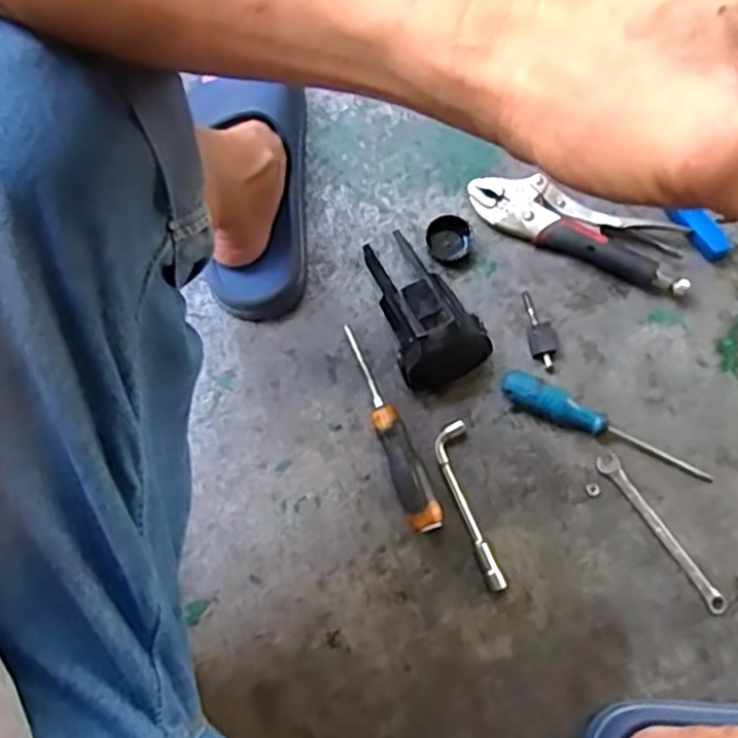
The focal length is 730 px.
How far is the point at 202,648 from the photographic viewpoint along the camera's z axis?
2.052 ft

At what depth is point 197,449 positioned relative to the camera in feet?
2.166

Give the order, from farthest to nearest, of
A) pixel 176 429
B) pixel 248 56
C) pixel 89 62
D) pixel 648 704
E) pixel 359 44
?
pixel 648 704, pixel 176 429, pixel 89 62, pixel 248 56, pixel 359 44

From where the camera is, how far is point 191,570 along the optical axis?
2.086 feet

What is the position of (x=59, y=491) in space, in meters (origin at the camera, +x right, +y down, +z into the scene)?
(-0.124, 0.049, 0.295)

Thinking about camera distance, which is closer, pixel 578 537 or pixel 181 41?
pixel 181 41

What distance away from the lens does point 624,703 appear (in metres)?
0.614

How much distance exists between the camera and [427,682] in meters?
0.622

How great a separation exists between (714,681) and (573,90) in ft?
1.963

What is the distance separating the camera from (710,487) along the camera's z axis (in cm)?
65.2

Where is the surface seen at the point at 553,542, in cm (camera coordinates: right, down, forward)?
(16.0, 15.1, 64.8)

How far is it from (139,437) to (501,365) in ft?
1.412

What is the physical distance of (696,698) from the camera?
0.614 metres

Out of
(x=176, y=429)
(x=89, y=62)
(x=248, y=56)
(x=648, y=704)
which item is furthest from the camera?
(x=648, y=704)

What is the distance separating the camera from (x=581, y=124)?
0.174 m

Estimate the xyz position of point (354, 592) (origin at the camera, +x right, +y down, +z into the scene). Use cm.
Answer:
(-1.2, 19.0, 63.7)

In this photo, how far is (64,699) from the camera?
0.326 m

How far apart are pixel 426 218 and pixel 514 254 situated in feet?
0.299

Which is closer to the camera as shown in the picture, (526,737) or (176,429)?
(176,429)

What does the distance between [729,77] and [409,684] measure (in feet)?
1.865

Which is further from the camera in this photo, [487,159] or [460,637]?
[487,159]

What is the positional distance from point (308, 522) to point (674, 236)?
42.8 cm

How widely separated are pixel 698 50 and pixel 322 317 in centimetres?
54.6
